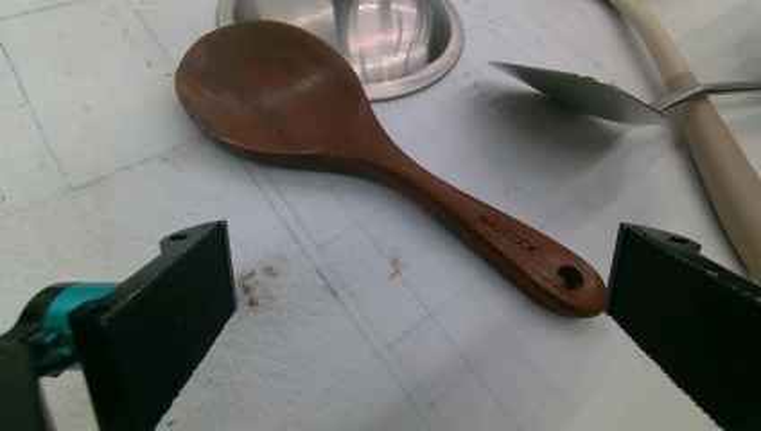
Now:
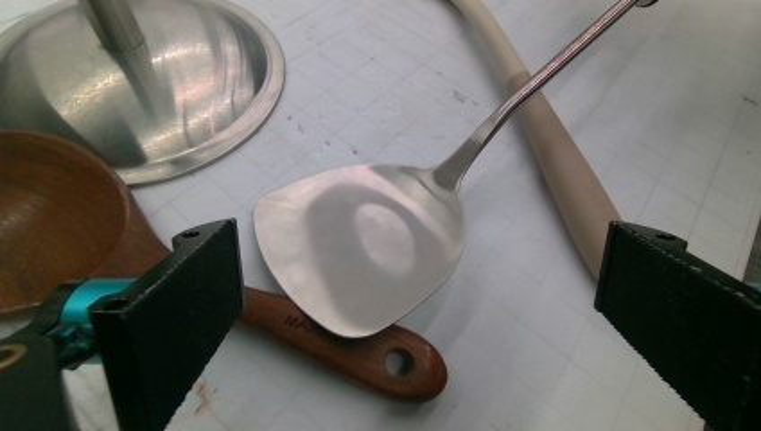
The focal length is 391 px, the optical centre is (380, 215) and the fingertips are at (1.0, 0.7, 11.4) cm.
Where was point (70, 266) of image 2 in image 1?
[315, 133]
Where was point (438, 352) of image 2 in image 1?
[602, 279]
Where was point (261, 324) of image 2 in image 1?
[459, 215]
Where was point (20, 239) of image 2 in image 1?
[277, 107]
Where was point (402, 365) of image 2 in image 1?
[568, 281]
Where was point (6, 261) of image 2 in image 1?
[270, 120]
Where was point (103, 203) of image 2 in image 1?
[341, 92]
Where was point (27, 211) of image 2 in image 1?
[284, 87]
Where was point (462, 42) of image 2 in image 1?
[619, 41]
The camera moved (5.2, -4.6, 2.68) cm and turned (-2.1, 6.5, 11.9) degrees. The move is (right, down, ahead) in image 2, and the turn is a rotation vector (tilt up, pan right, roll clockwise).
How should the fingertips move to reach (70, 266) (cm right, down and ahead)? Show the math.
Same point in image 1: (315, 133)
Lens distortion: small
Without the rotation = (315, 133) rotated by (2.1, -6.5, -11.9) degrees = (250, 136)
Parallax in x = 250 − 70 = 180 px
Pixels from centre = 250 − 380 = -130 px
Depth = (focal length × move right − pixels from centre × move ahead) / parallax = (391 × 5.2 − (-130) × 2.68) / 180 = (2033.2 − (-348.4)) / 180 = 2381.6 / 180 = 13.2 cm
Right of the camera = (x − centre x) × depth / focal length = (70 − 380) × 13.2 / 391 = -10.5 cm
Down from the camera = (y − centre y) × depth / focal length = (266 − 215) × 13.2 / 391 = 1.7 cm
From the fingertips = (right, down, depth) − fingertips = (-10.5, 1.7, 13.2) − (1.0, 0.7, 11.4) = (-11.5, 1.0, 1.8) cm
Between the fingers? no
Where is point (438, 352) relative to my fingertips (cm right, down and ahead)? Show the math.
Same point in image 1: (602, 279)
Lens distortion: small
Without the rotation = (602, 279) rotated by (2.1, -6.5, -11.9) degrees = (553, 221)
Parallax in y = 221 − 352 = -131 px
Pixels from centre = 221 − 215 = 6 px
Depth = (focal length × move down − pixels from centre × move ahead) / parallax = (391 × (-4.6) − 6 × 2.68) / (-131) = (-1798.6 − 16.08) / (-131) = -1814.68 / (-131) = 13.9 cm
Right of the camera = (x − centre x) × depth / focal length = (438 − 380) × 13.9 / 391 = 2.1 cm
Down from the camera = (y − centre y) × depth / focal length = (352 − 215) × 13.9 / 391 = 4.9 cm
From the fingertips = (right, down, depth) − fingertips = (2.1, 4.9, 13.9) − (1.0, 0.7, 11.4) = (1.1, 4.2, 2.5) cm
Between the fingers? no
